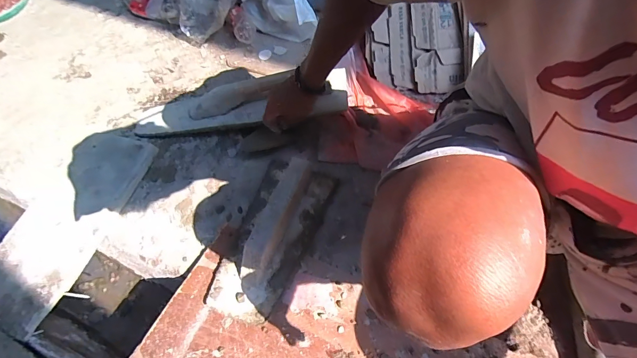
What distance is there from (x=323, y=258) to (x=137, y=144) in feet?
1.54

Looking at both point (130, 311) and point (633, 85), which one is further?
point (130, 311)

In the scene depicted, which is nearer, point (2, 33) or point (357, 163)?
point (357, 163)

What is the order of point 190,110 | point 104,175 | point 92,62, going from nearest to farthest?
1. point 104,175
2. point 190,110
3. point 92,62

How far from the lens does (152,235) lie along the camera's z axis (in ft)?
2.08

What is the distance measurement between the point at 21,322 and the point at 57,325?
0.14 m

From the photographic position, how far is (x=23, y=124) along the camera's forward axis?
2.555ft

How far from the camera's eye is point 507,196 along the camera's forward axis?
0.22m

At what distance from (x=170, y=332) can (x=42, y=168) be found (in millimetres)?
480

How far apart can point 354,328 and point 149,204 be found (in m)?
0.45

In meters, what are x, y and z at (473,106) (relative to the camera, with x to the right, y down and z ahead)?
(0.196, -0.093, 0.427)

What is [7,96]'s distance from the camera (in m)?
0.82

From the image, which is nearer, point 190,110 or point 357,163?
point 357,163

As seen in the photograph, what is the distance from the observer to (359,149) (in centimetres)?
69.1

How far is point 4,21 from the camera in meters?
0.98

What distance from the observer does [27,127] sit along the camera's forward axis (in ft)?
2.54

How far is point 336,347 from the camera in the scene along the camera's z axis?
1.615 feet

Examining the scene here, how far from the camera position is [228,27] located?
891 mm

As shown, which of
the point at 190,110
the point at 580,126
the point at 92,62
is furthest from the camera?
the point at 92,62

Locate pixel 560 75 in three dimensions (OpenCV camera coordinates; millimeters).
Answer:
(140, -60, 194)

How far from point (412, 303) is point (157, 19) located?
100.9 cm

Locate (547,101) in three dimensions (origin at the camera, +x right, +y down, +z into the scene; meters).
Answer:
(0.145, -0.049, 0.212)

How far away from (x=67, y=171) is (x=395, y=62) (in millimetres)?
728
